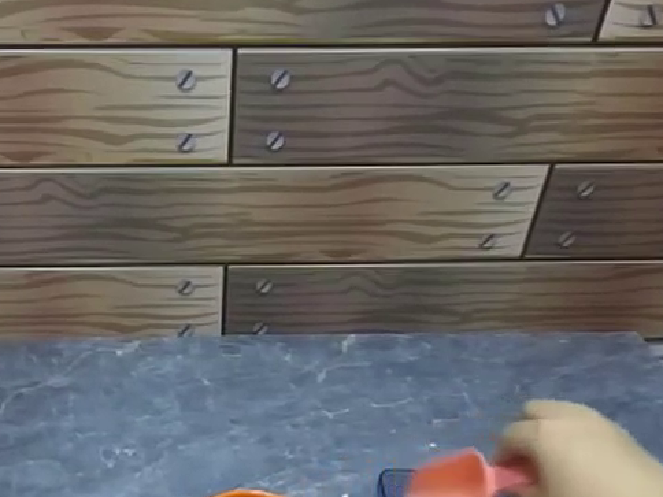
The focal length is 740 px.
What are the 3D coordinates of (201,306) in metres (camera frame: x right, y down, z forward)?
(-0.158, 0.071, 0.902)

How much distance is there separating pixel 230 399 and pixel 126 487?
166mm

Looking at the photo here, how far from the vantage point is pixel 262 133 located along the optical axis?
0.793 m

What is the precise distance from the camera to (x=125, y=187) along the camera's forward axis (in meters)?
0.794

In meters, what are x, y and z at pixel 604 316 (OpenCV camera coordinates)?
(0.344, 0.092, 1.037)

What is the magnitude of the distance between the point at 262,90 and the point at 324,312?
0.988ft

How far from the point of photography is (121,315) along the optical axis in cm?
88.9

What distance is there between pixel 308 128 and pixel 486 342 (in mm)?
371

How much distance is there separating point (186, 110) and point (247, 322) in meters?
0.285

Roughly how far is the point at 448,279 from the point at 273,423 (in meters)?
0.288

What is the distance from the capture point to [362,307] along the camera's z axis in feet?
3.103

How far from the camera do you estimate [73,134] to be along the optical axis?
0.753 meters

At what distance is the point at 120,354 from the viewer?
866 mm

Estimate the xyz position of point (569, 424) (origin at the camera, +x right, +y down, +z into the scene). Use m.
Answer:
(0.138, 0.105, 0.464)

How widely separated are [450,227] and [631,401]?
11.22 inches

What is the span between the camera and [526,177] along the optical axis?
34.97 inches

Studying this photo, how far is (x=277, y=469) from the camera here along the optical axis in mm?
753

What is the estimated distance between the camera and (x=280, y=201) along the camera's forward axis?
83.8 centimetres
